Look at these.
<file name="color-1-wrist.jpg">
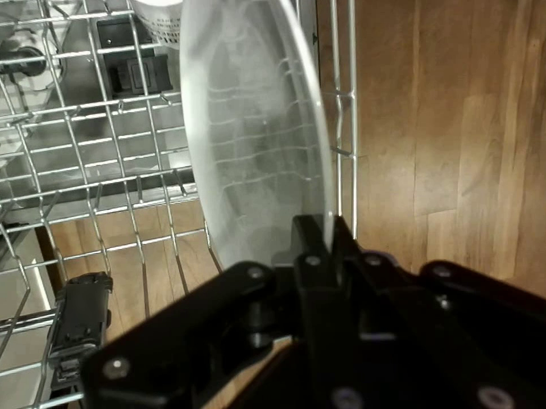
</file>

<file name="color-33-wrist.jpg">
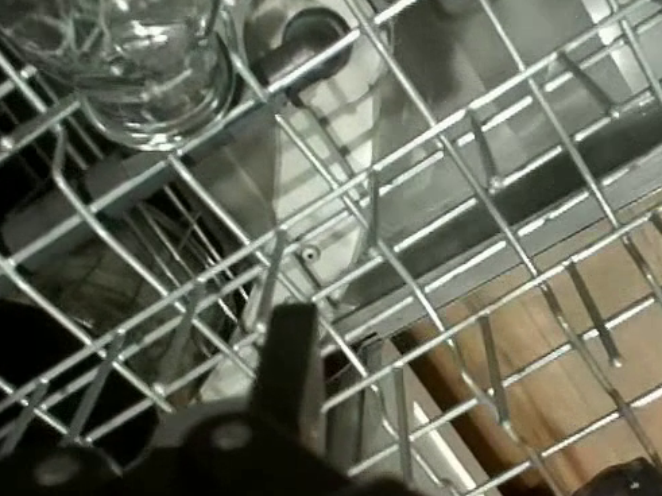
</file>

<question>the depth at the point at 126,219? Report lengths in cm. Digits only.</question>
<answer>40.1</answer>
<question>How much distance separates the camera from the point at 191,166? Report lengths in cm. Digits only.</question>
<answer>39.6</answer>
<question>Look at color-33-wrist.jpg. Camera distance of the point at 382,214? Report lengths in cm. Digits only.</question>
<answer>43.9</answer>
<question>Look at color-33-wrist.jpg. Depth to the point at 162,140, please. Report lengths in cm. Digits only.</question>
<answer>37.6</answer>
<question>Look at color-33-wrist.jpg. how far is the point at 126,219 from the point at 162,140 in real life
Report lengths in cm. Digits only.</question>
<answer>4.3</answer>
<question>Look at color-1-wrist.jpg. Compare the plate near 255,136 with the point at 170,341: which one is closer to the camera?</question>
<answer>point at 170,341</answer>
